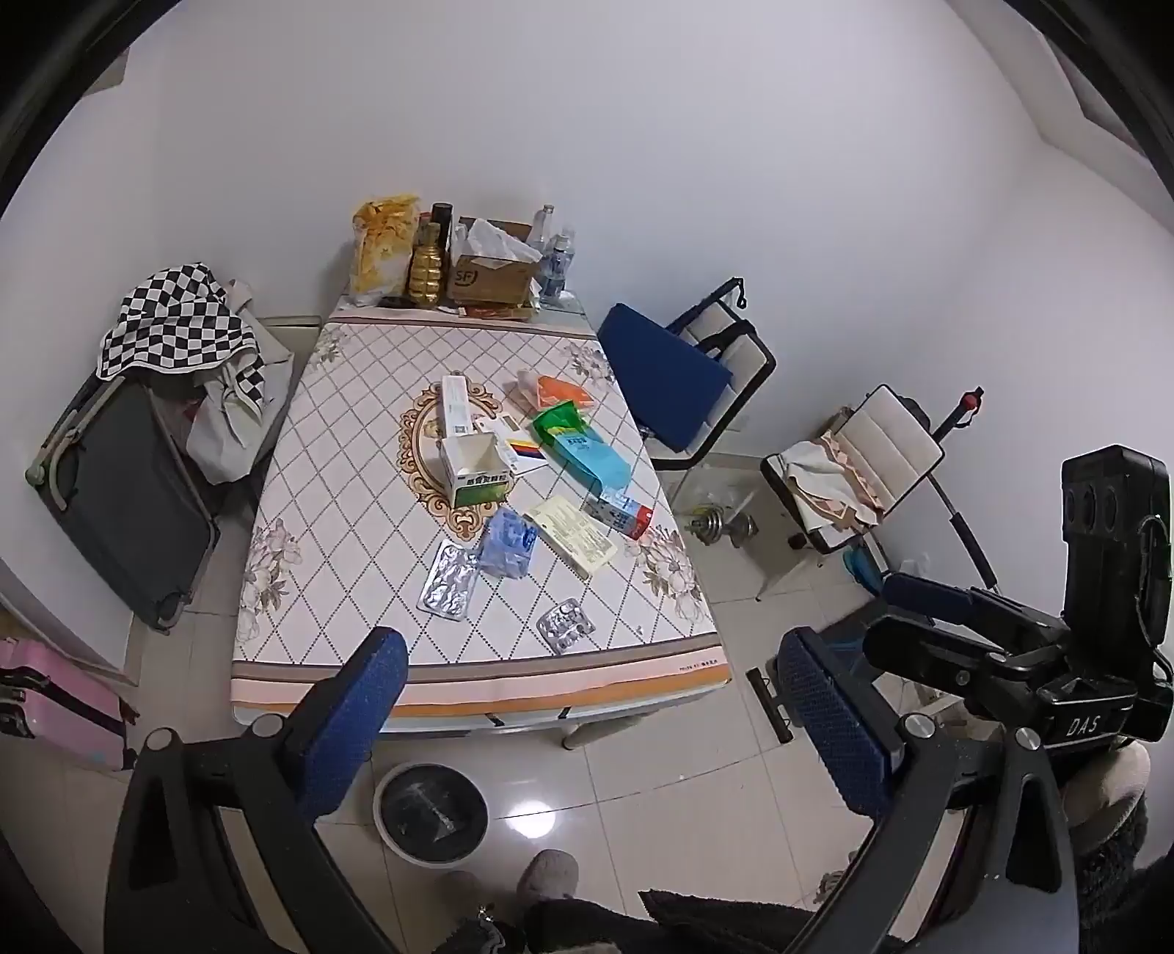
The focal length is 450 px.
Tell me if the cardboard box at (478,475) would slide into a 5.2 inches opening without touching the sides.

yes

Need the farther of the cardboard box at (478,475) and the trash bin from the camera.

trash bin

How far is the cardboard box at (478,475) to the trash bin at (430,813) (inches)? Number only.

29

